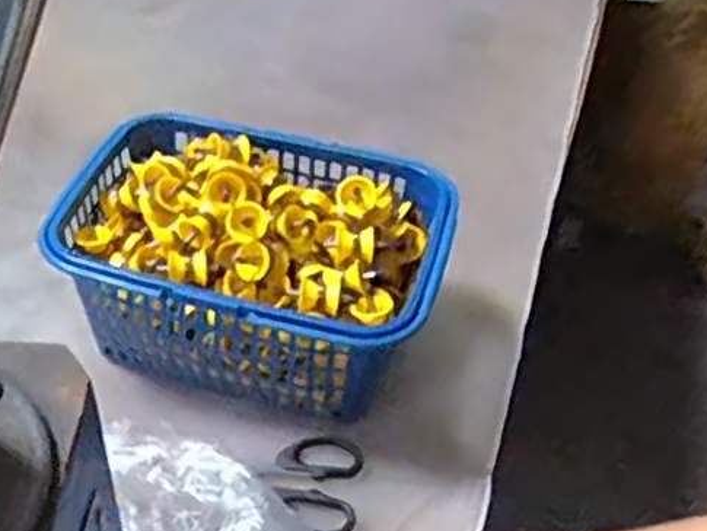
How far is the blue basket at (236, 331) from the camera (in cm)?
61.7
